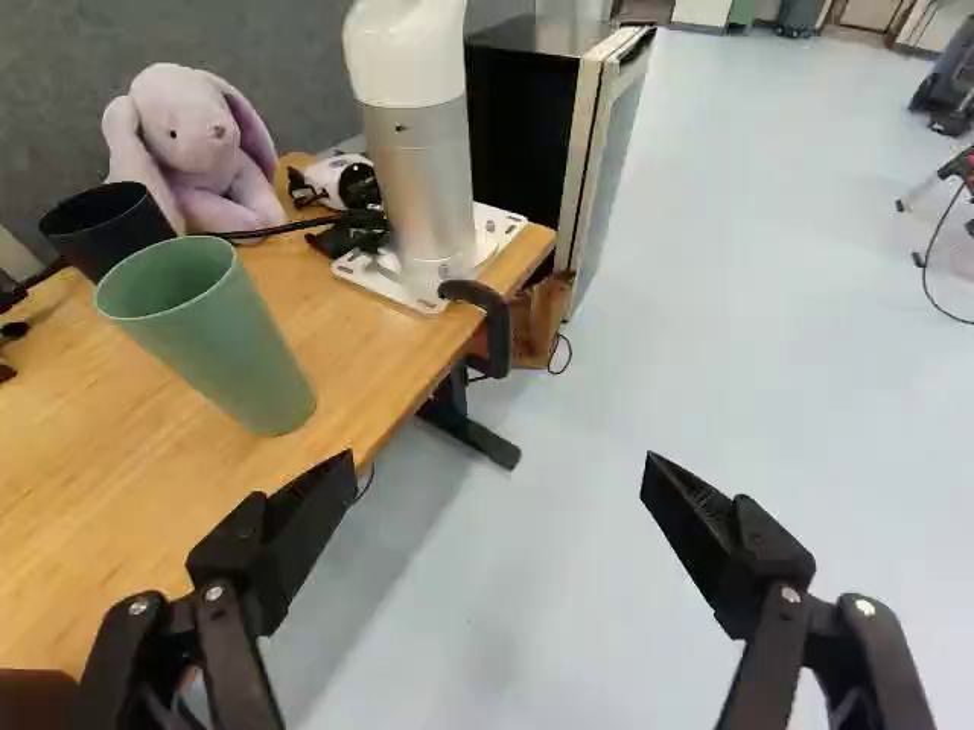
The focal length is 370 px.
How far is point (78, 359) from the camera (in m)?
0.419
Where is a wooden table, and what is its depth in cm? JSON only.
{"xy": [116, 473], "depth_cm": 33.3}
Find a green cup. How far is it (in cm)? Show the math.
Pixel: (230, 347)
Edges: (182, 377), (255, 287)
Size in the image = √((255 - 182)² + (377 - 287)²) = 116 px
True size ≈ 8.4 cm
Depth = focal length × true size / size in the image = 370 × 8.4 / 116 = 26.8 cm
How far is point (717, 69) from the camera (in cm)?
378.1
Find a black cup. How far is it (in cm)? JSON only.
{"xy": [110, 230], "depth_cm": 29.0}
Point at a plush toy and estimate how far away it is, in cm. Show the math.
Pixel: (190, 146)
Edges: (109, 154), (273, 140)
Size in the image = √((273 - 109)² + (154 - 140)²) = 165 px
True size ≈ 20.6 cm
Depth = focal length × true size / size in the image = 370 × 20.6 / 165 = 46.2 cm
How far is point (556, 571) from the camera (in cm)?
90.8
